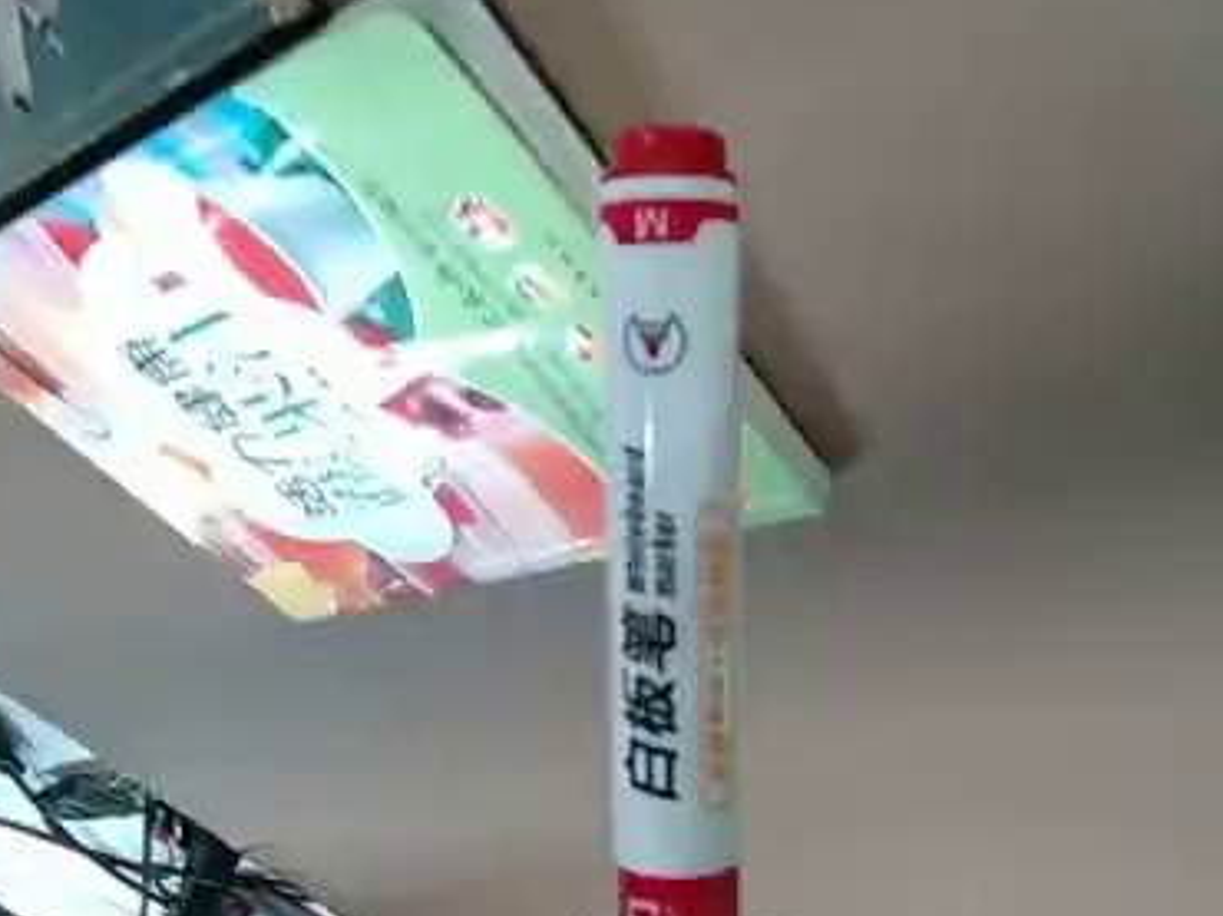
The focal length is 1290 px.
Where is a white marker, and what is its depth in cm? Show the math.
Pixel: (672, 567)
Edges: (612, 741), (734, 739)
Size in the image = sqrt((734 - 612)^2 + (741 - 739)^2) = 122 px
True size: about 1.2 cm
Distance = focal length * true size / size in the image = 1290 * 1.2 / 122 = 12.7 cm
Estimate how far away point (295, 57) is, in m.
0.291
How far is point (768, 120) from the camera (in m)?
0.284
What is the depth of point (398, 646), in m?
0.511
